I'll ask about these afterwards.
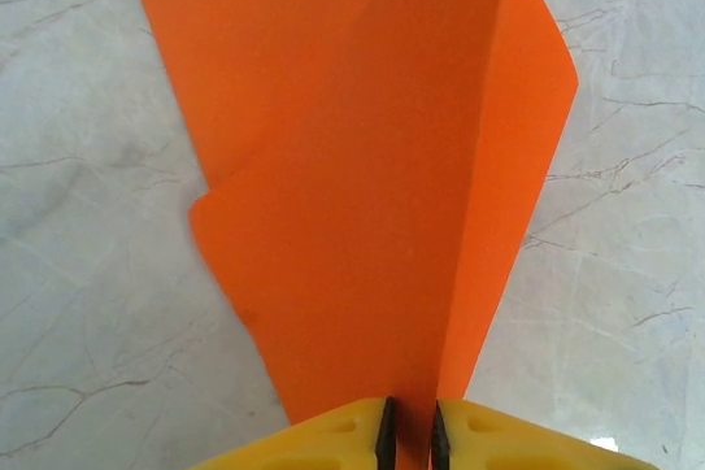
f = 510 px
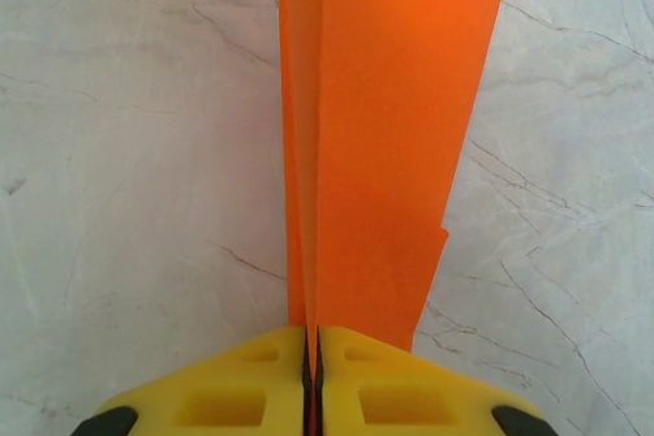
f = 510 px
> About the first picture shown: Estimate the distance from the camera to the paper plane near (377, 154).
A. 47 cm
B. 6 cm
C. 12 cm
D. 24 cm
C
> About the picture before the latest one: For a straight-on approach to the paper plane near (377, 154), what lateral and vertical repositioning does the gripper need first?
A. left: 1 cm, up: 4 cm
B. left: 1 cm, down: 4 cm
A
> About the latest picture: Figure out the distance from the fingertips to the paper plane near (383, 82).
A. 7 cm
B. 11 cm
A
